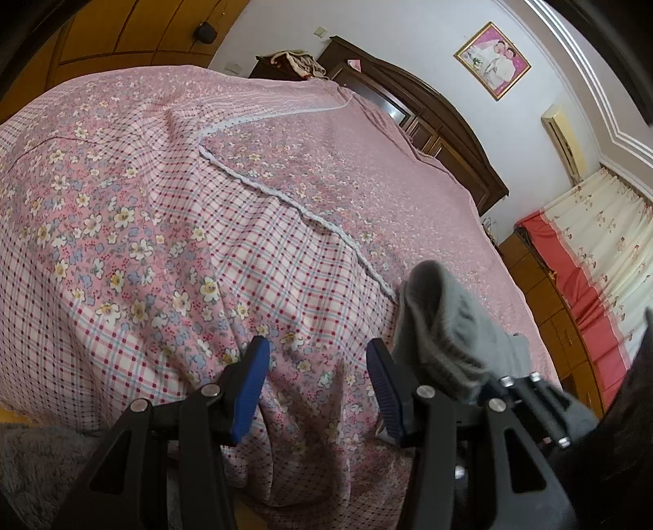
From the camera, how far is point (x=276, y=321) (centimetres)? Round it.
About 14 cm
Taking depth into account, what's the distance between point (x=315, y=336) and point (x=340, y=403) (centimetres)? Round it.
About 4 cm
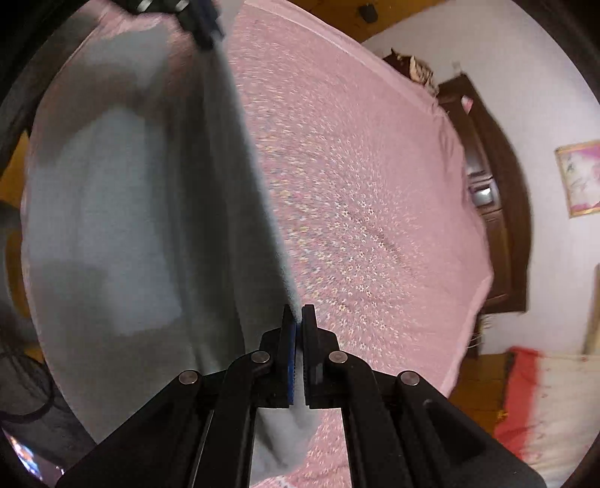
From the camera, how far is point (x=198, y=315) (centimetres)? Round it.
About 19 cm
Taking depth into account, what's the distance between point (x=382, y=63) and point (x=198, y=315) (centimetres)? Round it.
About 128 cm
